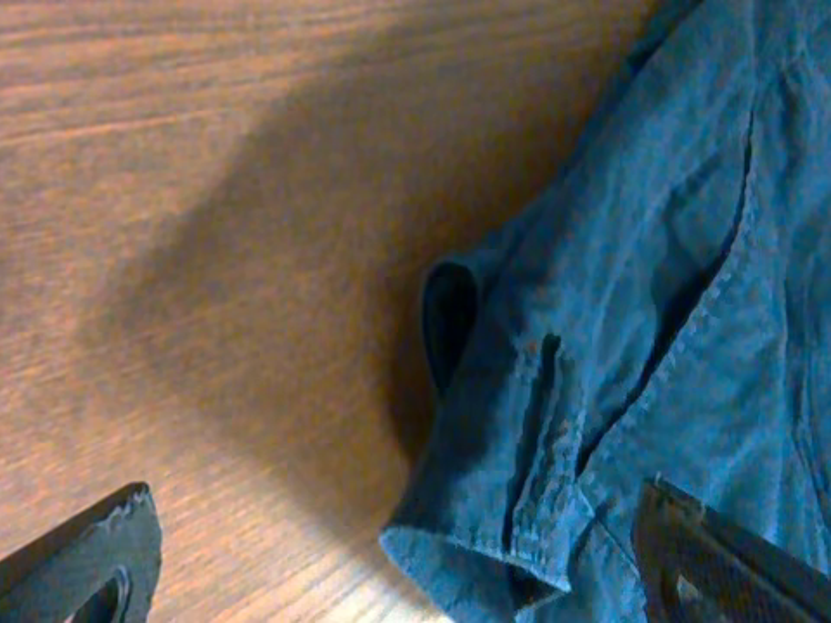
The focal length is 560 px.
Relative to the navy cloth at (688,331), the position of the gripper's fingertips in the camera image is lower.
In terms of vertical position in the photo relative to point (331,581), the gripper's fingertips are further up.
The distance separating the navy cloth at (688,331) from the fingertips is 13cm.
